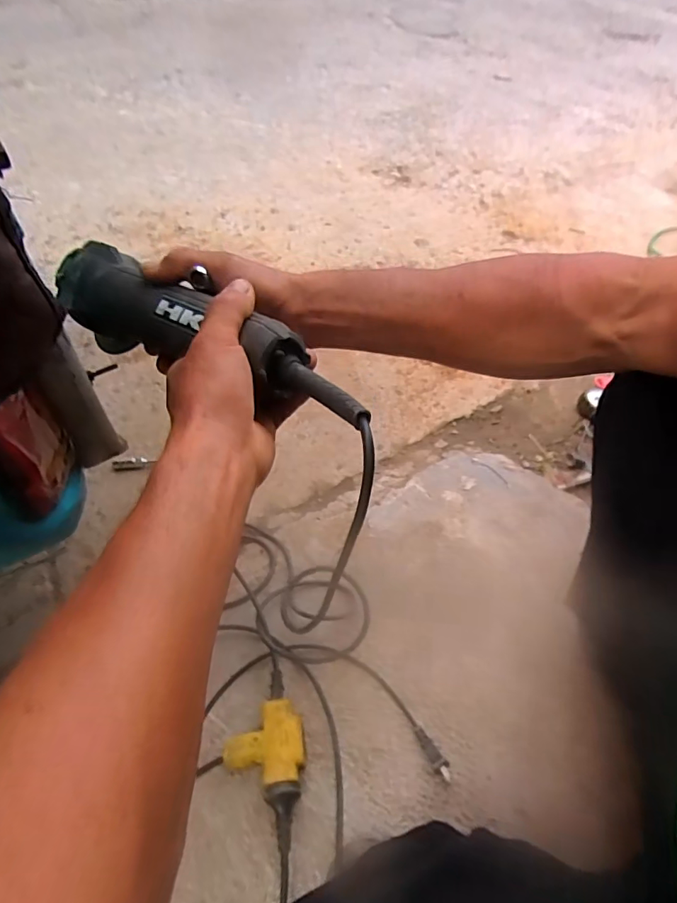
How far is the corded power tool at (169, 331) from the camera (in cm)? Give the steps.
Opposite edges: (56, 274), (370, 416)
Real size across the view ≈ 25.6 cm
Size in pixels = sqrt((370 - 56)^2 + (416 - 274)^2) = 345 px
Focal length ≈ 490 px
Depth = focal length * real size / size in pixels = 490 * 25.6 / 345 = 36.4 cm
